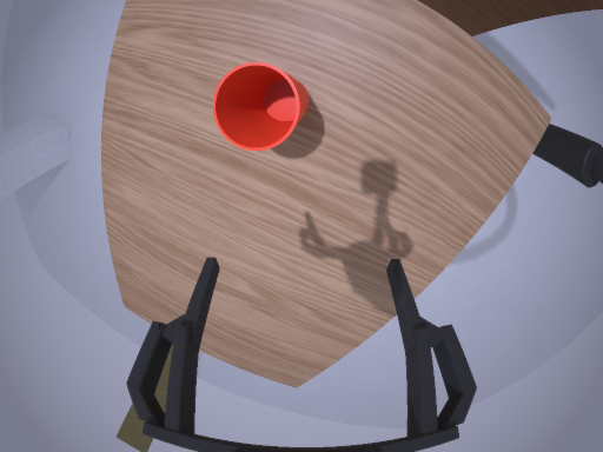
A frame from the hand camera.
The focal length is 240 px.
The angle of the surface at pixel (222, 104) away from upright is 5°.
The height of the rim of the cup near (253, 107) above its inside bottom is 5 inches.
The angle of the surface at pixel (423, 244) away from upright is 90°.
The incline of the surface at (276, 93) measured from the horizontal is 0°.
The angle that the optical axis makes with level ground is 57°.
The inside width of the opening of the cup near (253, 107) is 3 inches.
